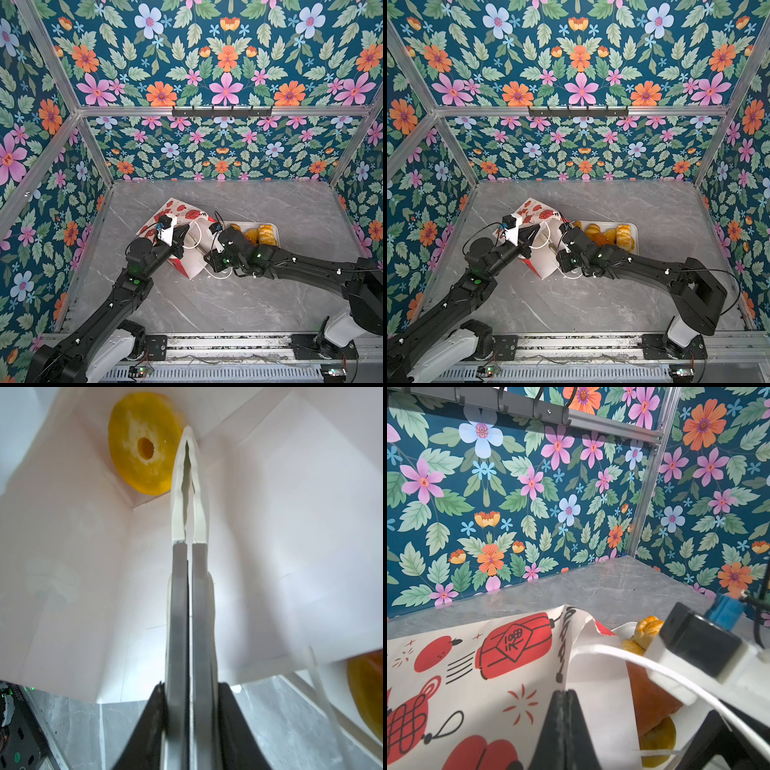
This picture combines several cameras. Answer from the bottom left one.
The side-to-side move that centers the gripper on the white label at pixel (x=10, y=707) is 242 millimeters left.
To line the gripper up with the white label at pixel (x=10, y=707) in its own frame, it must move 197 millimeters down.
Along where the gripper points, the separation between its tips and the white label at pixel (x=10, y=707) is 124 millimeters.
